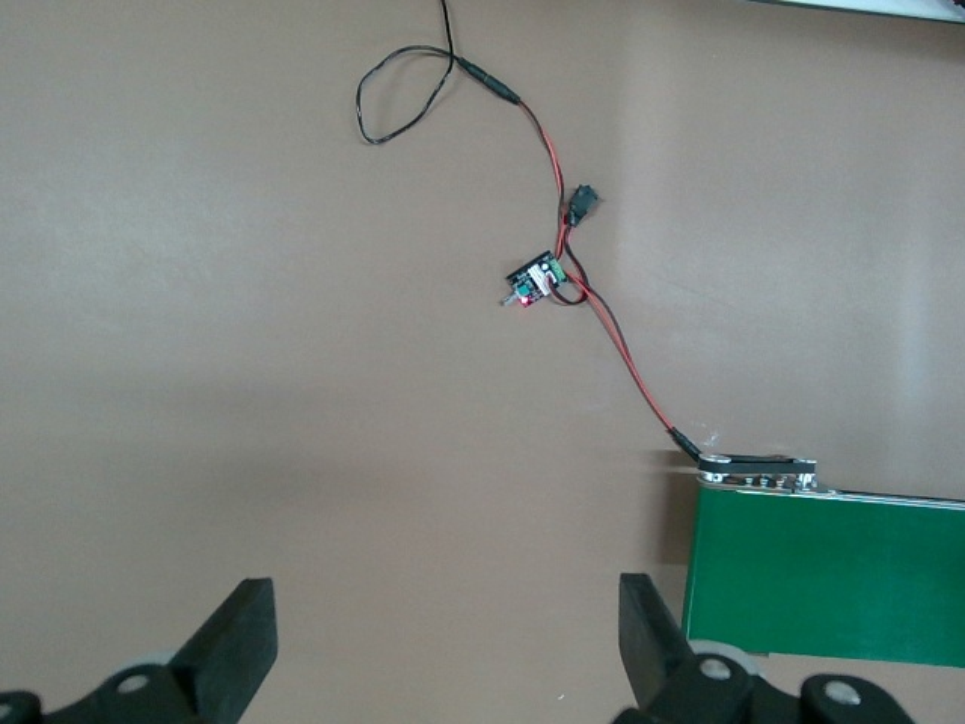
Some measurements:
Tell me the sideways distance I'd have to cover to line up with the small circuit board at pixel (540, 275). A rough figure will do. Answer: Right by 6 cm
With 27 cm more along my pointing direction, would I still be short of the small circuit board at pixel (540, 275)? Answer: Yes
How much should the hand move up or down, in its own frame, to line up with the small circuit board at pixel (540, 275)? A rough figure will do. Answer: Up by 12 cm
